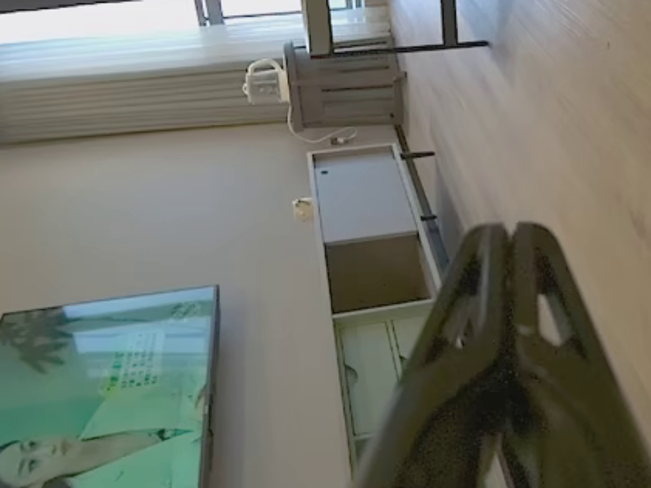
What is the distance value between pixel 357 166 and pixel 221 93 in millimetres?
1100

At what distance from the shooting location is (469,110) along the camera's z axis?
7.186 ft

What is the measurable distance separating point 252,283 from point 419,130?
880mm

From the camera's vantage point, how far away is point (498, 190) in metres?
1.966

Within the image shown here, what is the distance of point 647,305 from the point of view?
3.746 ft

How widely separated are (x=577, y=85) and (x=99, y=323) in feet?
6.545

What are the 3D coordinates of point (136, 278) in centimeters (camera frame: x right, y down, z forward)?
(-66.9, 10.9, 308.3)

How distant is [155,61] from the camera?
3.599 meters

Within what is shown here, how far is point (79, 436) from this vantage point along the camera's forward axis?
2475mm

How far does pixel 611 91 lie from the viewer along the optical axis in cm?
114.2

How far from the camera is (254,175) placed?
3.484m

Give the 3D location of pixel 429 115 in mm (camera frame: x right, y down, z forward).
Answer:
(386, -490, 2871)

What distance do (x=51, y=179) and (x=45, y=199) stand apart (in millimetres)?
145

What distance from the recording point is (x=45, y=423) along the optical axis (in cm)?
253.8

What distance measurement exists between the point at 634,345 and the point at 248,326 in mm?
1740

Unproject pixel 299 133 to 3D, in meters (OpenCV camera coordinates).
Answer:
(-0.109, -0.477, 3.337)

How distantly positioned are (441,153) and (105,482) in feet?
4.590

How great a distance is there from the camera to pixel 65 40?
12.284 ft
